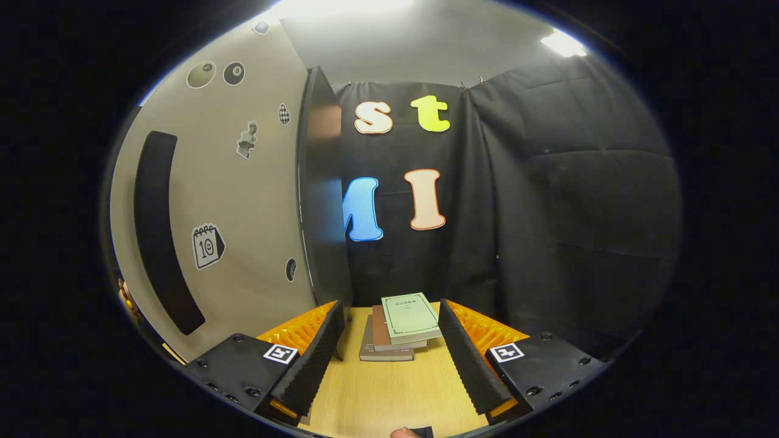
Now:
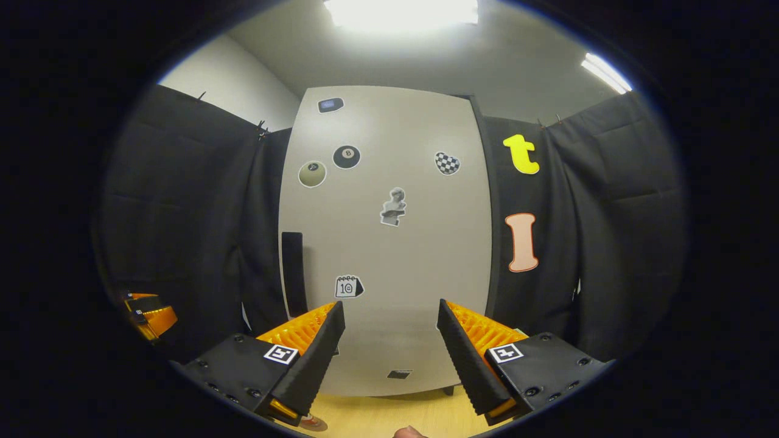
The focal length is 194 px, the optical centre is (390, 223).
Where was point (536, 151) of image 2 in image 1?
[449, 110]
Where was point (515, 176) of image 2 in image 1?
[419, 134]
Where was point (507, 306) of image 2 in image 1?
[417, 268]
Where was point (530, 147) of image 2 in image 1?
[443, 107]
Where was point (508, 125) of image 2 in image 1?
[421, 88]
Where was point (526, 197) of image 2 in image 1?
[431, 154]
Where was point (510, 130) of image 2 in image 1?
[422, 92]
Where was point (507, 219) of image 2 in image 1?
[407, 175]
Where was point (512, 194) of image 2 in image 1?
[414, 151]
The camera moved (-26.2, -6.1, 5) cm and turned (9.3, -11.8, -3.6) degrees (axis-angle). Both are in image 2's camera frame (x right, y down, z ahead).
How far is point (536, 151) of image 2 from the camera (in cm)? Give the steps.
In image 1: (449, 110)
Lens distortion: too large to triangulate
Depth ≈ 73.1 cm
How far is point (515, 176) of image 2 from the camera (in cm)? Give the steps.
In image 1: (419, 134)
Lens distortion: too large to triangulate
Depth ≈ 74.9 cm
